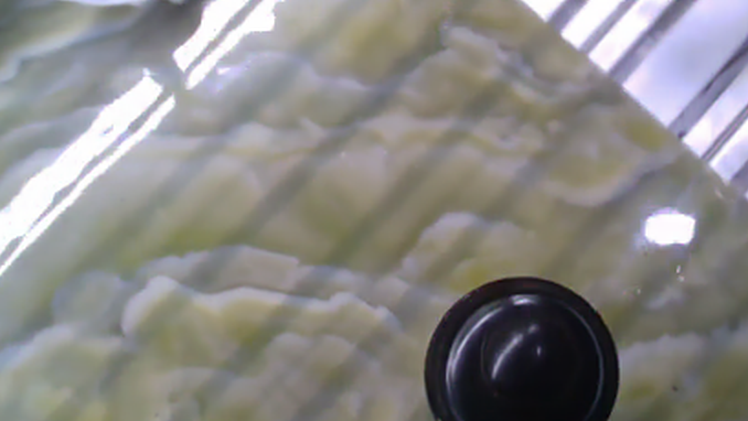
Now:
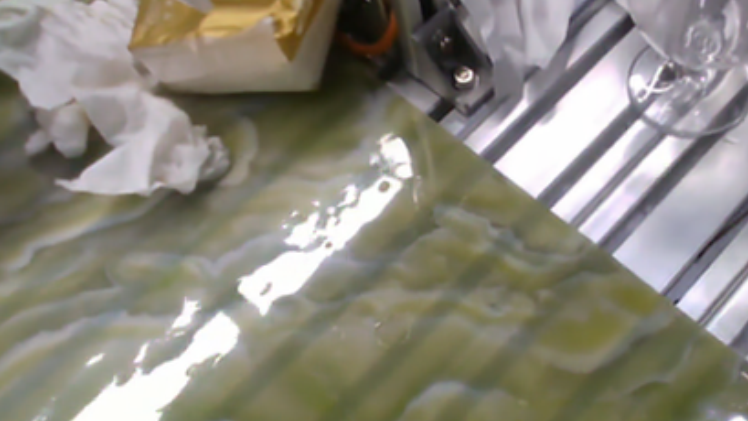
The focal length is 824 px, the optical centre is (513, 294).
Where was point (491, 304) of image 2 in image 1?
[501, 135]
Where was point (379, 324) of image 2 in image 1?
[388, 153]
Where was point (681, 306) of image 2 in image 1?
[687, 141]
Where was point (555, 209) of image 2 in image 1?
[564, 33]
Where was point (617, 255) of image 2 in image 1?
[626, 86]
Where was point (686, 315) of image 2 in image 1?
[692, 151]
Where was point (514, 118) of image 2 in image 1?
out of view
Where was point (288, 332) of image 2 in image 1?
[296, 157]
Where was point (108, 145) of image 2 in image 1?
out of view
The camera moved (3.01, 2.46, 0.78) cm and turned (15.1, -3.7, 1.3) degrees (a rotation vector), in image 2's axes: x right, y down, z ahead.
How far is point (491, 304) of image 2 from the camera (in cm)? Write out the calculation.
Same point in image 1: (501, 135)
Lens distortion: small
With the camera's turn undone = (501, 135) rotated by (-15.1, 3.7, -1.3) degrees = (553, 354)
Shift in x = 553 - 491 = 62 px
Pixels from centre = 553 - 513 = 40 px
Depth = (focal length × move right - pixels from centre × move ahead) / shift = (824 × 3.01 - 40 × 0.78) / 62 = (2480.24 - 31.2) / 62 = 2449.04 / 62 = 39.5 cm
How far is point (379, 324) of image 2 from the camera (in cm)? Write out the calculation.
Same point in image 1: (388, 153)
Lens distortion: small
With the camera's turn undone = (388, 153) rotated by (-15.1, 3.7, -1.3) degrees = (443, 374)
Shift in x = 443 - 379 = 64 px
Pixels from centre = 443 - 513 = -70 px
Depth = (focal length × move right - pixels from centre × move ahead) / shift = (824 × 3.01 - (-70) × 0.78) / 64 = (2480.24 - (-54.6)) / 64 = 2534.84 / 64 = 39.6 cm
